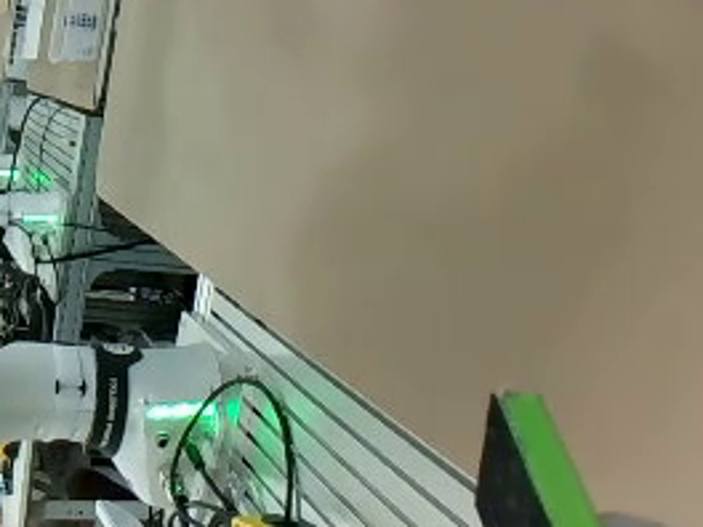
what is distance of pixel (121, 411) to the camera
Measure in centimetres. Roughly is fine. 103 centimeters
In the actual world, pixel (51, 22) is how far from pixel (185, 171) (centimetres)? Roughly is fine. 173 centimeters
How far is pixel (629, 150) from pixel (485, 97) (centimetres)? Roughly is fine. 11 centimeters
